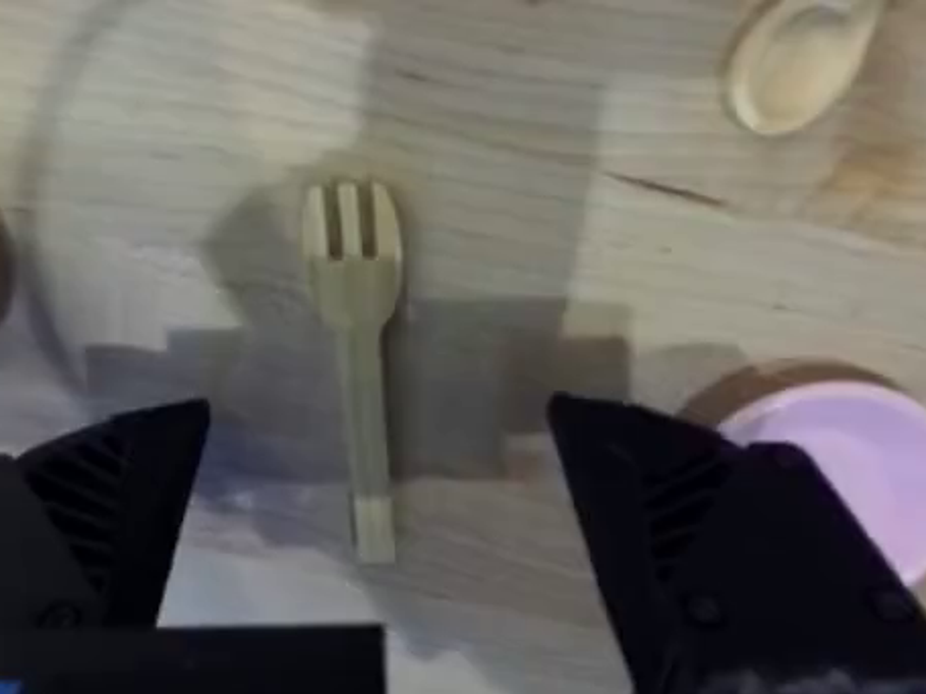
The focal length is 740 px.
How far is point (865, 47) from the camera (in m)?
0.172
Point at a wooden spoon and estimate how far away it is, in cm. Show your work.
Position in the image: (800, 60)
Edges: (723, 68), (859, 68)
Span in pixels = 859 − 723 = 136 px
Real span ≈ 3.0 cm
Depth = focal length × real span / span in pixels = 740 × 3.0 / 136 = 16.3 cm
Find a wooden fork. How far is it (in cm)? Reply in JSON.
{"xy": [359, 336], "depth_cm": 19.6}
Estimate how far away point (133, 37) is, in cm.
17.9
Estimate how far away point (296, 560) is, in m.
0.231
